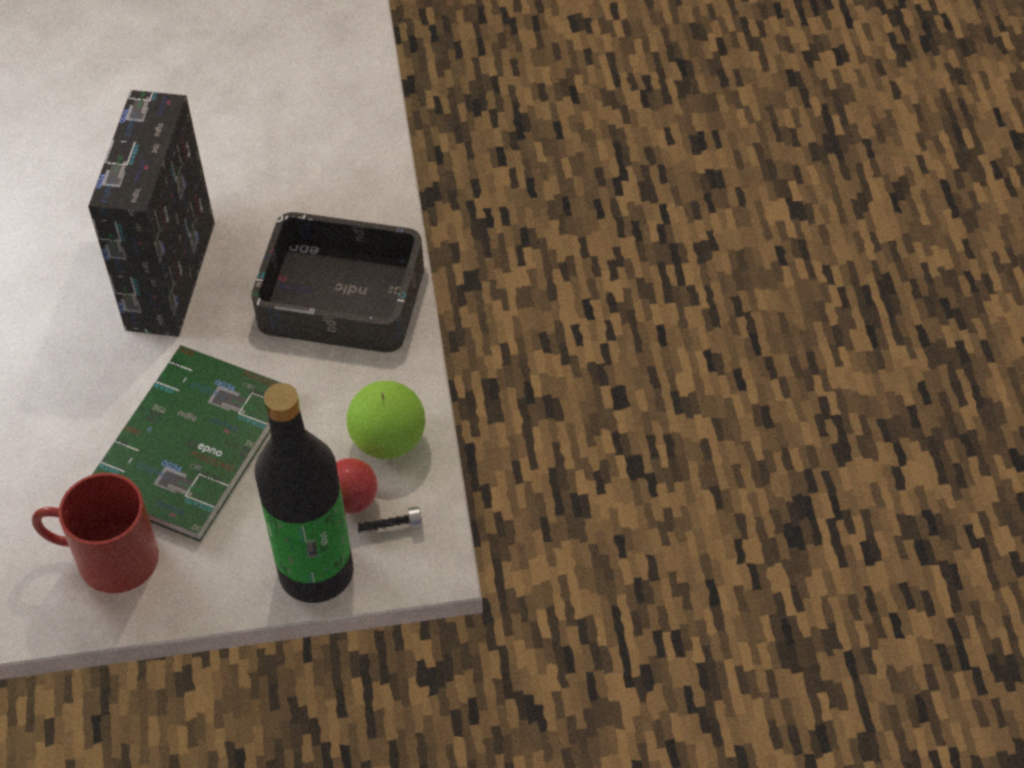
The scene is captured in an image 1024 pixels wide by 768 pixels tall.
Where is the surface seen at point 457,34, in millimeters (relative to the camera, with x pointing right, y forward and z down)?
(-102, 3767, -653)

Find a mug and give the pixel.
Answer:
(104, 519)

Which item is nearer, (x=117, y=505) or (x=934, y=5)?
(x=117, y=505)

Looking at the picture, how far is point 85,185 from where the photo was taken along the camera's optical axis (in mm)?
2318

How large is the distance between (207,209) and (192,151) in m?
0.10

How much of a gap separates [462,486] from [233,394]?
0.27 metres

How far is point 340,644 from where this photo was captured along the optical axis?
3.03m

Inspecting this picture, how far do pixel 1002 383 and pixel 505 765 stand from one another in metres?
1.04

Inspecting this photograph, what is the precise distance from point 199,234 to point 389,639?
3.252ft

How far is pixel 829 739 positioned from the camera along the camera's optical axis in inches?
114.91

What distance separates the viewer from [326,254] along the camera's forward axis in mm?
2246

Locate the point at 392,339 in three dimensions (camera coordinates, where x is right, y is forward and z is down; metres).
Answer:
(-0.128, 2.152, -0.048)

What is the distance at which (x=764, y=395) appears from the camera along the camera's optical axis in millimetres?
3274

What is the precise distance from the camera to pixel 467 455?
3219 mm

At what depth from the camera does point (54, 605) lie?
6.554 ft

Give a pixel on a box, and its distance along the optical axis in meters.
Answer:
[153, 212], 2.041 meters

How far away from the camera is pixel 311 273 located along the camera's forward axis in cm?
223.1

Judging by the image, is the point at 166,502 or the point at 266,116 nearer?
the point at 166,502

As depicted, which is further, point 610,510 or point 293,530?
point 610,510
